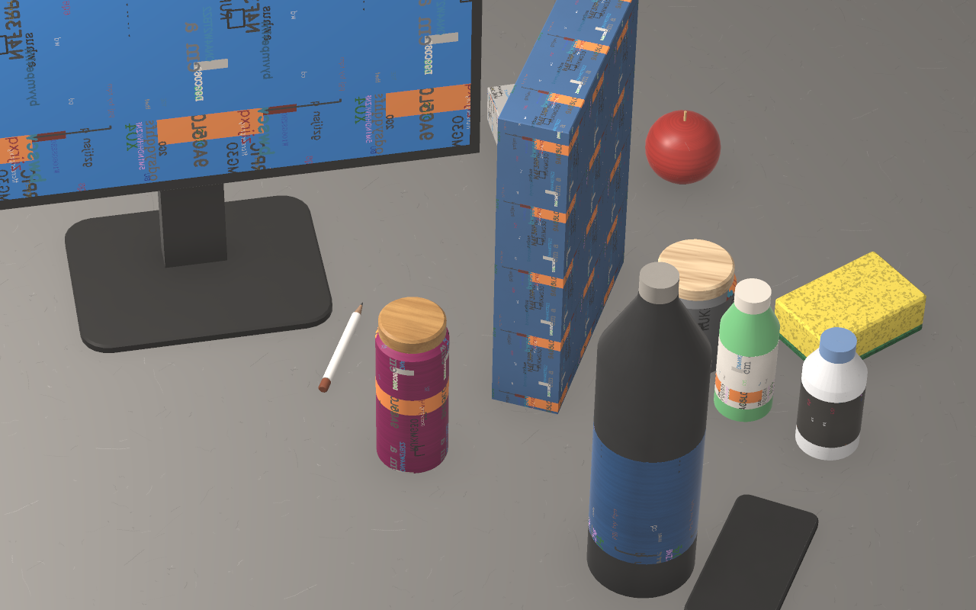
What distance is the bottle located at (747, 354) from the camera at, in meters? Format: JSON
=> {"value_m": 2.87}
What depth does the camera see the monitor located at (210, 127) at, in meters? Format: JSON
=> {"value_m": 2.93}
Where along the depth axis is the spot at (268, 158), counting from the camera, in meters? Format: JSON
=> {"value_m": 2.97}
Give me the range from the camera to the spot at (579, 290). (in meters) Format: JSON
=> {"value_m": 2.90}
